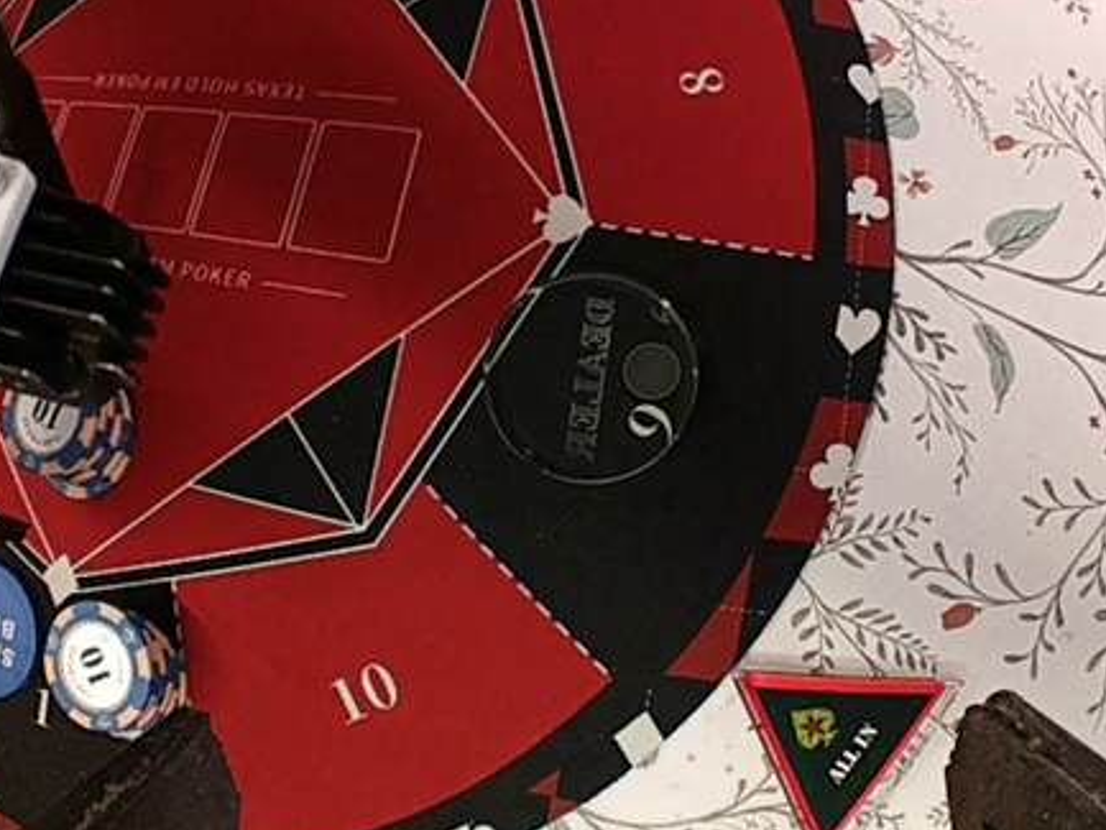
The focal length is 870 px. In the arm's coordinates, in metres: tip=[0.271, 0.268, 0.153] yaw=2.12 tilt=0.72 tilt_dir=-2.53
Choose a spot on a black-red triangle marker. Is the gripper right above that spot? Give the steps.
Black-red triangle marker: pixel (836, 731)
Going straight down, the gripper lands at: (619, 644)
Offset right in the image ≈ 0.061 m
Offset up in the image ≈ -0.028 m
Image right, in the arm's axes = (cos(yaw), sin(yaw)) = (cos(2.12), sin(2.12)) = (-0.522, 0.853)
Image up, in the arm's axes = (-sin(yaw), cos(yaw)) = (-0.853, -0.522)
Move = offset right × image right + offset up × image up = 0.061 × (-0.522, 0.853) + (-0.028) × (-0.853, -0.522) = (-0.008, 0.067) m
Target = tip + move = (0.271, 0.268) + (-0.008, 0.067) = (0.263, 0.335) m
Distance to move = √((-0.008)² + 0.067²) = 0.067 m
Lined up (within 0.02 m)? 0.067 ≥ 0.02, so no
